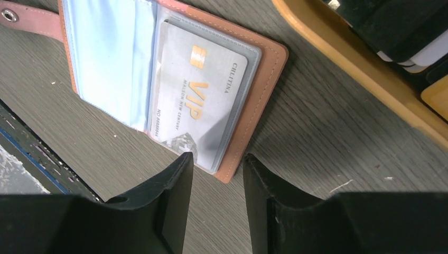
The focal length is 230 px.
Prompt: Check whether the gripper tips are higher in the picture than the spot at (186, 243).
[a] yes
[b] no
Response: [a]

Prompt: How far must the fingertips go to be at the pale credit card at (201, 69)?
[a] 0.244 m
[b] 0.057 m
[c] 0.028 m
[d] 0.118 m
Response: [b]

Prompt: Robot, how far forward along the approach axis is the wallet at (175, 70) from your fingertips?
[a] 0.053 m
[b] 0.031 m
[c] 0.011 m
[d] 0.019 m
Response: [b]

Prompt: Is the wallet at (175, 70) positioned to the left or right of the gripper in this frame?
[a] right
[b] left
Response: [b]

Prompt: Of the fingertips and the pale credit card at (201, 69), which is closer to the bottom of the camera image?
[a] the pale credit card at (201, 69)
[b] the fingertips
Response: [b]

